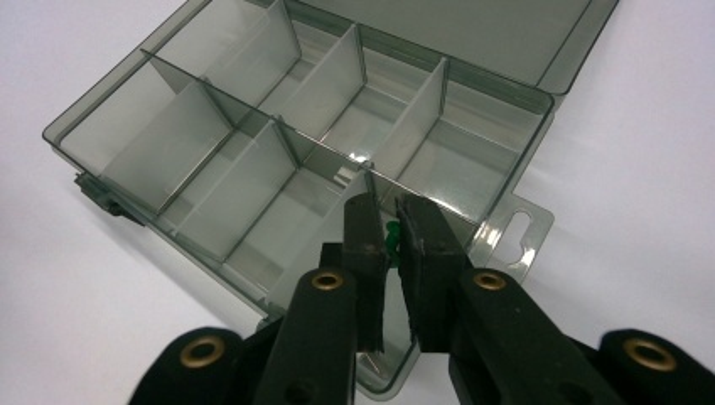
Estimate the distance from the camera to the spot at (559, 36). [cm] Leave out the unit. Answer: 20.3
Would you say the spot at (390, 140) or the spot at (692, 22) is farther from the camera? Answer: spot at (692, 22)
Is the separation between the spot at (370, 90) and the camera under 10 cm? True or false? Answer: false
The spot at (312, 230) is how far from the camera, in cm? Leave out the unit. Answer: 17.9
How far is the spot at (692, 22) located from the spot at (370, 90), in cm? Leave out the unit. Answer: 18.0
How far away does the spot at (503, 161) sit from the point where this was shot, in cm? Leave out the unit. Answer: 17.9
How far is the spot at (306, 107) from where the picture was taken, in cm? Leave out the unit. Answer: 17.5
